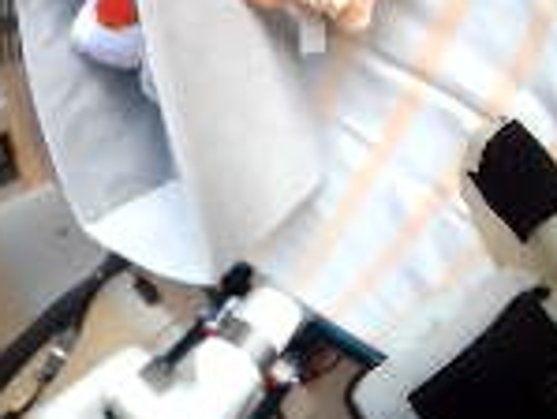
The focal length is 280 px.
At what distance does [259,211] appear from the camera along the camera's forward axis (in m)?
0.20

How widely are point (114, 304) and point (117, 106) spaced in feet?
11.34

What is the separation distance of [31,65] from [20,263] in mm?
3894

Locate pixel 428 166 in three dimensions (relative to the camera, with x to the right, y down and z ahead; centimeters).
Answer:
(12.8, -3.4, 22.5)

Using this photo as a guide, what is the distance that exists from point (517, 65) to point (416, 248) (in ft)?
0.61

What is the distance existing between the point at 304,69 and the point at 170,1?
5.65 inches

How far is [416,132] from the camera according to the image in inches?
8.52

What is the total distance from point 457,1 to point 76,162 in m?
0.40

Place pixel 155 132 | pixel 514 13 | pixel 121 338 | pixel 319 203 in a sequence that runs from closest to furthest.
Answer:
pixel 514 13 < pixel 319 203 < pixel 155 132 < pixel 121 338

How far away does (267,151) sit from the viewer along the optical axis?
0.20 m

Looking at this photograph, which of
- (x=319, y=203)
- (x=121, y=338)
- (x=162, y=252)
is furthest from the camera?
(x=121, y=338)

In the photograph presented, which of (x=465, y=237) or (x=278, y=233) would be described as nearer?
(x=465, y=237)

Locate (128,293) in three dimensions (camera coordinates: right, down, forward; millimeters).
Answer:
(-1783, 1060, 3180)

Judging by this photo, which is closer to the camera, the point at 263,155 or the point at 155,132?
the point at 263,155

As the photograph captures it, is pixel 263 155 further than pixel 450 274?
No

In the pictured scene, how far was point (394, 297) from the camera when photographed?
312 mm

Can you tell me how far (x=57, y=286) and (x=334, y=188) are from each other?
3.74 m

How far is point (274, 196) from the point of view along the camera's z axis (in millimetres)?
211

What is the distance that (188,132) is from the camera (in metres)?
0.13

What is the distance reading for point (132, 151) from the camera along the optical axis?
0.33m

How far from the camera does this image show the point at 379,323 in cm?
34.7

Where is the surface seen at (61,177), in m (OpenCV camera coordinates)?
(-0.243, -0.028, 0.269)

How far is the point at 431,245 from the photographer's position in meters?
0.26
